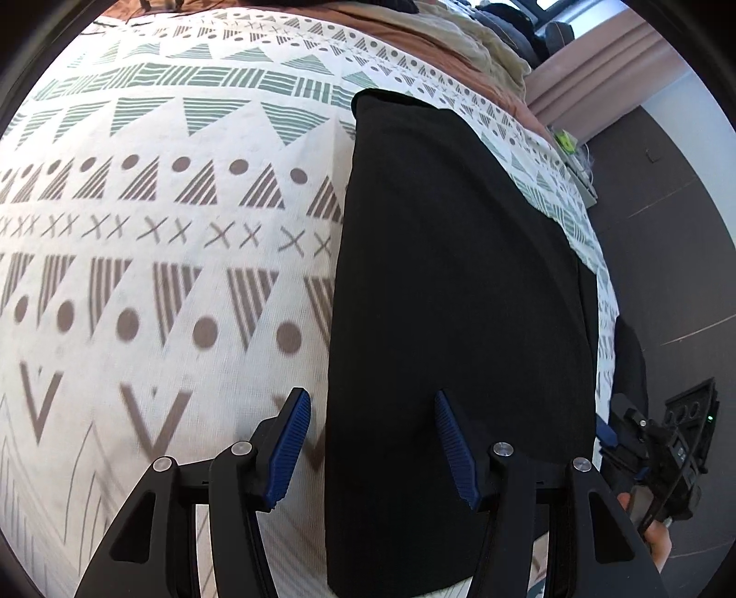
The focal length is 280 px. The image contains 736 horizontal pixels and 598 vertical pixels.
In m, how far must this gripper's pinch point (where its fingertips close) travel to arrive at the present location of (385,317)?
0.037

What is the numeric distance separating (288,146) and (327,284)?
5.05 inches

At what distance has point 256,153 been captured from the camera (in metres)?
0.178

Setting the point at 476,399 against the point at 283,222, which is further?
the point at 283,222

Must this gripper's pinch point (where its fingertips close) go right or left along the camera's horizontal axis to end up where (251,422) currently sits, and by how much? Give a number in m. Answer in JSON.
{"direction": "left", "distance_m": 0.060}

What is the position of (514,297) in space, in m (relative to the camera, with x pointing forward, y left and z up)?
(0.178, -0.101, 0.016)

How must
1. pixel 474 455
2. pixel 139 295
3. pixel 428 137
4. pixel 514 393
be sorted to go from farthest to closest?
pixel 428 137, pixel 514 393, pixel 139 295, pixel 474 455

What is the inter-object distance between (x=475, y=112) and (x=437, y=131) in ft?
1.128

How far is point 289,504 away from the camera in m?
0.122

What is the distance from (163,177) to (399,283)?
0.576 ft

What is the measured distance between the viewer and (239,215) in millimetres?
158

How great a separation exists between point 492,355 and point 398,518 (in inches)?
4.06

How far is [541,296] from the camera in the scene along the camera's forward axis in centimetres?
19.5

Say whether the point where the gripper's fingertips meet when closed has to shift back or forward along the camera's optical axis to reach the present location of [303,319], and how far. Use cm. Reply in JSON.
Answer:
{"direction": "forward", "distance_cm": 2.9}

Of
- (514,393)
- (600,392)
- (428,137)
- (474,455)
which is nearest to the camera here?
(474,455)

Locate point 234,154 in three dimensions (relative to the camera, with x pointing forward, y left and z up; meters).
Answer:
(0.168, 0.101, 0.125)

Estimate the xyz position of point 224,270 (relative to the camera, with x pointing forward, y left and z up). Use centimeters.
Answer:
(14.4, 8.3, 2.8)

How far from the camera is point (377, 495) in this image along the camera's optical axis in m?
0.107

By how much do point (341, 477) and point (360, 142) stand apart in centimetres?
21.2

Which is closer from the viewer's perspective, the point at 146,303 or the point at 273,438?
the point at 273,438

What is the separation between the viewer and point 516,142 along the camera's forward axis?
45.6cm

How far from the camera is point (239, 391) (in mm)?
131

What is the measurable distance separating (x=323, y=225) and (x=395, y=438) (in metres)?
0.143

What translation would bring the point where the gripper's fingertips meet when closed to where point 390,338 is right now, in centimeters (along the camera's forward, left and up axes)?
(0.3, -1.0, 2.6)

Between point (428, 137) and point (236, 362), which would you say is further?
point (428, 137)

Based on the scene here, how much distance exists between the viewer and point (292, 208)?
0.584ft

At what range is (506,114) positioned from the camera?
0.488 m
